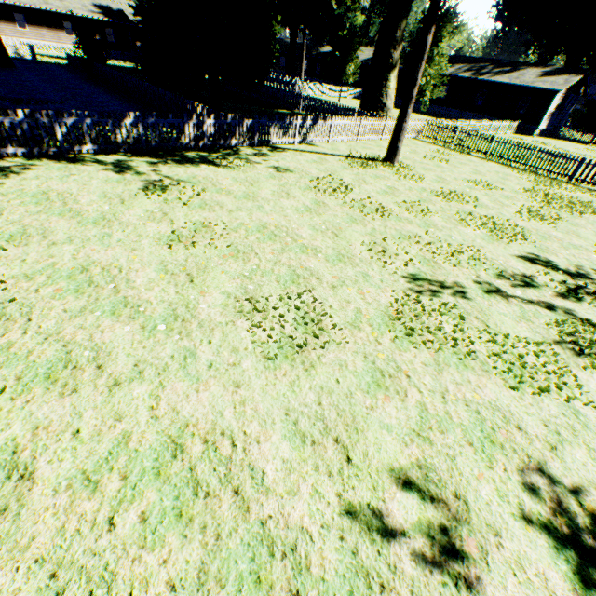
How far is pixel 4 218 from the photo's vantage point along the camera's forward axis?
6.46 m

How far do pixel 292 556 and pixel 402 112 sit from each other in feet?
53.1

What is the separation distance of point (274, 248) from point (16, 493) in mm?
5536

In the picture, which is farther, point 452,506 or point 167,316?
point 167,316

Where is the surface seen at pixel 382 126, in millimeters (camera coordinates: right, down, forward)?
(5431, -11072, 19203)

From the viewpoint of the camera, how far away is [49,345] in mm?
4102

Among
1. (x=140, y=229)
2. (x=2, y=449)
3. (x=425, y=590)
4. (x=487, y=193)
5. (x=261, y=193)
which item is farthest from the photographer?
(x=487, y=193)

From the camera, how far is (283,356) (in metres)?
4.47

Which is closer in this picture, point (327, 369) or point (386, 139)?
point (327, 369)

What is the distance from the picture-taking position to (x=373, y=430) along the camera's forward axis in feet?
12.2

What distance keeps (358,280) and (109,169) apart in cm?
884

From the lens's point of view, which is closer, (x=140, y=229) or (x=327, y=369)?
(x=327, y=369)

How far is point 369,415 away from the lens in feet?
12.7

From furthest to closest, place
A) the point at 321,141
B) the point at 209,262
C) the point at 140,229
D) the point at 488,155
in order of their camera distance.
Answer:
1. the point at 488,155
2. the point at 321,141
3. the point at 140,229
4. the point at 209,262

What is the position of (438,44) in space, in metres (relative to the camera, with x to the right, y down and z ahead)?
(9.58, -17.35, 20.38)

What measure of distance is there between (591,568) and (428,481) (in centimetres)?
157

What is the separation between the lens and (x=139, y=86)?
18.4 m

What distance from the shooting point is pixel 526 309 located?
248 inches

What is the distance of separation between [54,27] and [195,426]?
60.0 metres

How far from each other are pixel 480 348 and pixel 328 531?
3929mm

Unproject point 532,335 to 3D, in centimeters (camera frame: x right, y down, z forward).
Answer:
(442, 71, 563)

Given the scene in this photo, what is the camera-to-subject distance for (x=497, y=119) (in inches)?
1422

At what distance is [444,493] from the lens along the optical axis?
327 centimetres
